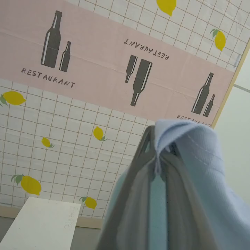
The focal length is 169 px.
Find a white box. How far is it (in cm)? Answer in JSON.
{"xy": [40, 225], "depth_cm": 61.2}
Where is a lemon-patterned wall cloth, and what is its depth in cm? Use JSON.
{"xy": [34, 121], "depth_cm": 61.7}
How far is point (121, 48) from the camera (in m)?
0.602
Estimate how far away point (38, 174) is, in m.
0.682
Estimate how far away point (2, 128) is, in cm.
60.0
